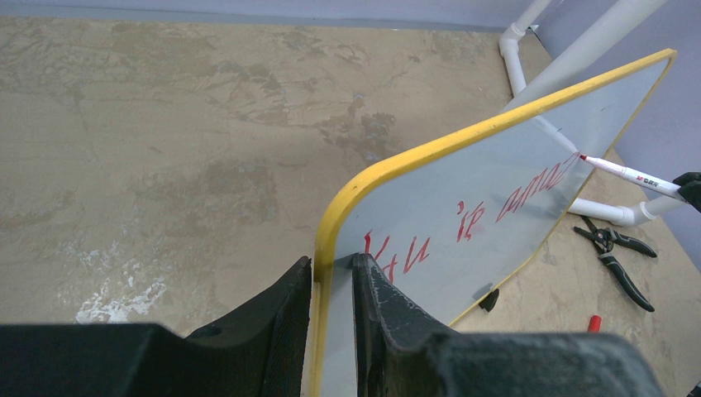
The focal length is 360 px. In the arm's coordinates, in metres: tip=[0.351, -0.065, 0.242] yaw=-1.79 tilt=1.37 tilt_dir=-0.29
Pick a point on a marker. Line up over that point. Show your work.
Marker: at (643, 179)
Where the gripper would land: (337, 259)
Gap right in the image ~ 0.254 m
Gap up in the image ~ 0.102 m
Image right, in the arm's axes = (cos(yaw), sin(yaw)) = (cos(-1.79), sin(-1.79)) = (-0.217, -0.976)
Image up, in the arm's axes = (-sin(yaw), cos(yaw)) = (0.976, -0.217)
Move = gap right * image right + gap up * image up = 0.254 * (-0.217, -0.976) + 0.102 * (0.976, -0.217) = (0.044, -0.270) m
New position = tip + move = (0.351, -0.065) + (0.044, -0.270) = (0.395, -0.335) m
Length of the move = sqrt(0.044**2 + (-0.270)**2) = 0.274 m
Lined up to begin with (within 0.02 m)? 0.274 >= 0.02, so no
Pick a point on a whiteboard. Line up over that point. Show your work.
Whiteboard: at (451, 210)
Where the gripper would land: (337, 259)
Gap right in the image ~ 0.063 m
Gap up in the image ~ 0.036 m
Image right, in the arm's axes = (cos(yaw), sin(yaw)) = (cos(-1.79), sin(-1.79)) = (-0.217, -0.976)
Image up, in the arm's axes = (-sin(yaw), cos(yaw)) = (0.976, -0.217)
Move = gap right * image right + gap up * image up = 0.063 * (-0.217, -0.976) + 0.036 * (0.976, -0.217) = (0.021, -0.069) m
New position = tip + move = (0.351, -0.065) + (0.021, -0.069) = (0.372, -0.134) m
Length of the move = sqrt(0.021**2 + (-0.069)**2) = 0.072 m
Lined up to begin with (within 0.02 m)? 0.072 >= 0.02, so no
